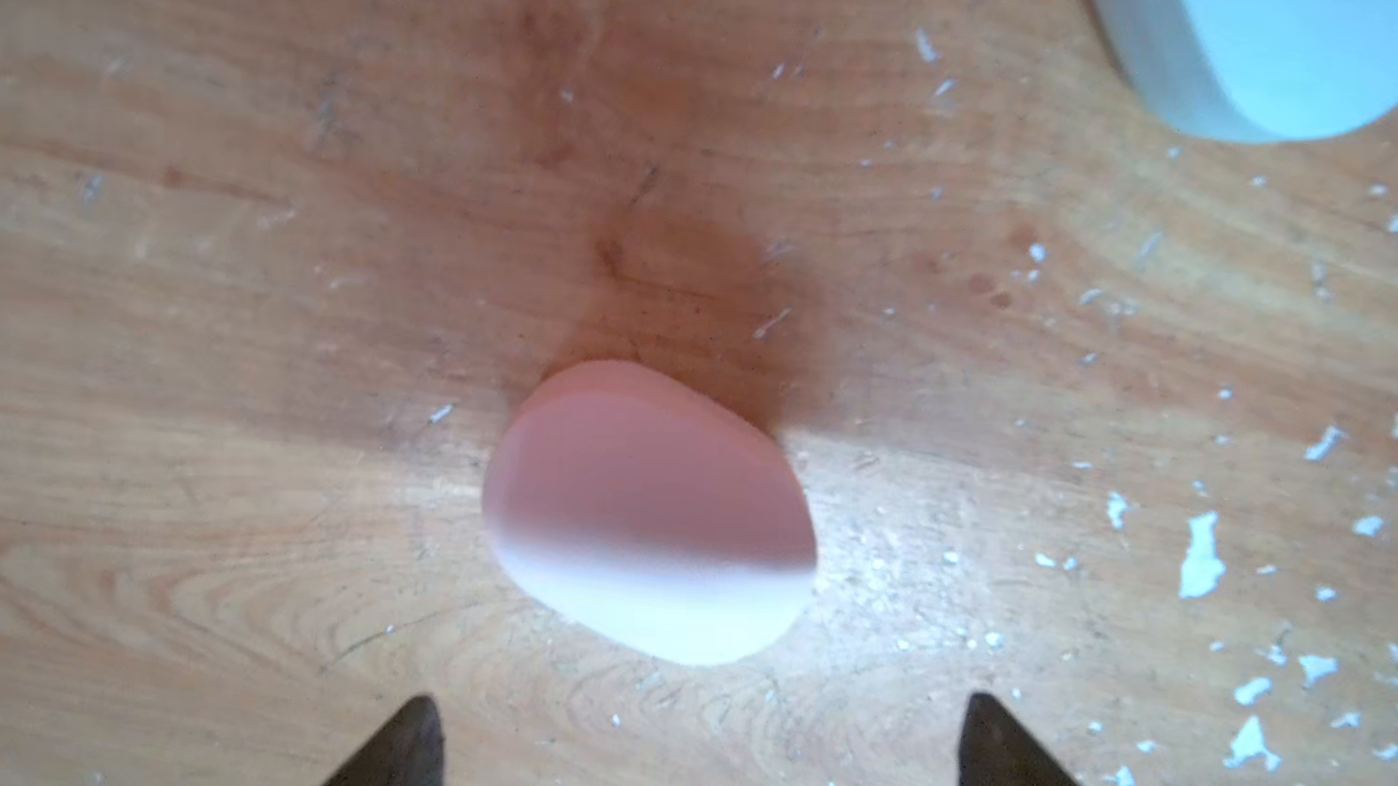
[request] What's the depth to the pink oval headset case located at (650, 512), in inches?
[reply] 4.2 in.
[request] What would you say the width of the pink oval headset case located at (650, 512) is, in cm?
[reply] 6.0 cm.
